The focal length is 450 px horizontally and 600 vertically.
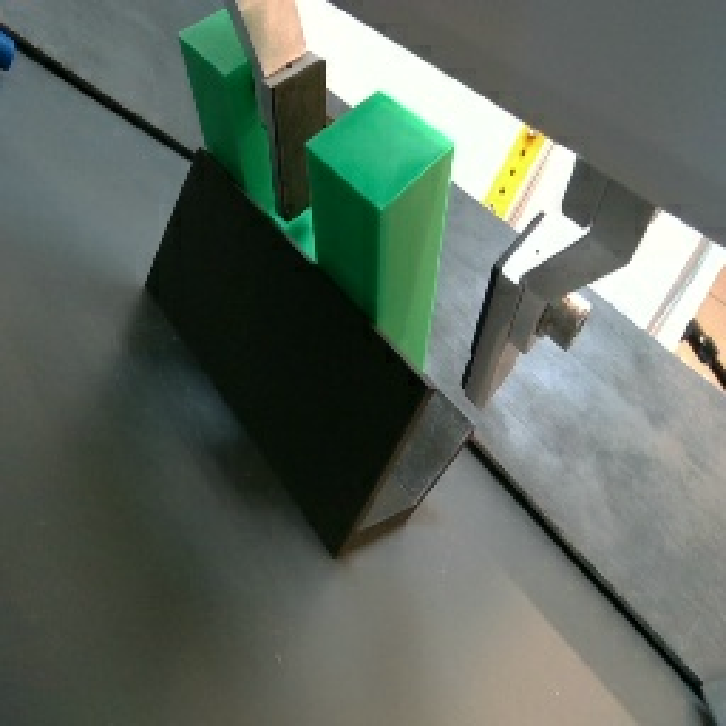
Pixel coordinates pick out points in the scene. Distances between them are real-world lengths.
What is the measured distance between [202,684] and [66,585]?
0.027 m

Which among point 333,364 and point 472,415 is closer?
point 333,364

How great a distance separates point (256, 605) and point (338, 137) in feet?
0.301

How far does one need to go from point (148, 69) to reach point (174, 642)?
46.3cm

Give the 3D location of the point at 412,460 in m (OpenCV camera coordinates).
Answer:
(0.025, 0.030, 0.190)

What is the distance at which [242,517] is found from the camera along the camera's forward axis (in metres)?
0.120

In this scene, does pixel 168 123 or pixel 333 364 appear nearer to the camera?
pixel 333 364

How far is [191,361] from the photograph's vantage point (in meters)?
0.163

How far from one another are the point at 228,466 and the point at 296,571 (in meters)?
0.032

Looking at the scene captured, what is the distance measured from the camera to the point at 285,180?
0.504 ft

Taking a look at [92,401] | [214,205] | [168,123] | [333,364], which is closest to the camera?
[92,401]

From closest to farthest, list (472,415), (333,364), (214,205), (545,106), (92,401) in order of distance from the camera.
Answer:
(545,106) → (92,401) → (333,364) → (214,205) → (472,415)

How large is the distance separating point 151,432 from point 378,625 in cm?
7.4

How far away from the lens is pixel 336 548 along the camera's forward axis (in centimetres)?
13.3

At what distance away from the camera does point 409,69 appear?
563 millimetres

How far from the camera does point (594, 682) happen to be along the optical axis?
0.188 m

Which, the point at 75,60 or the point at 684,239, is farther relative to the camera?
the point at 684,239

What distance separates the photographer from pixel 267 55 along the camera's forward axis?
0.431ft

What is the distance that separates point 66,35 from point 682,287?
591mm

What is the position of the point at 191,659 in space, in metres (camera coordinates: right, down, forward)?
(-0.030, 0.041, 0.082)

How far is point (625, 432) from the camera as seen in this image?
0.353 metres

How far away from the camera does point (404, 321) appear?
146 millimetres

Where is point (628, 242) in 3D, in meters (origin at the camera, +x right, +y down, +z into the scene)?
(0.054, -0.018, 0.086)
